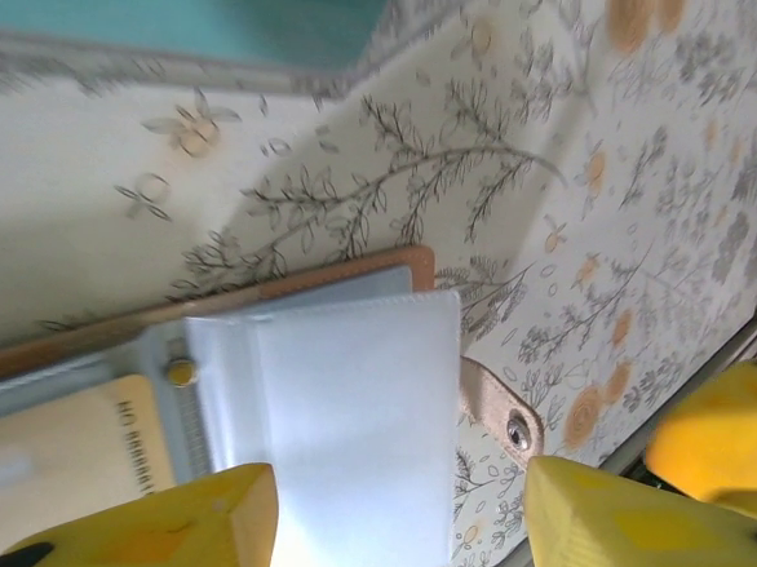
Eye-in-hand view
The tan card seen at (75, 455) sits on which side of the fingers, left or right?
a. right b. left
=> b
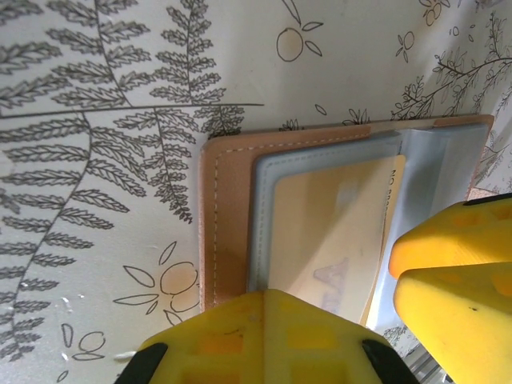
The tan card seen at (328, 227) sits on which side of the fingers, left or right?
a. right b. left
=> a
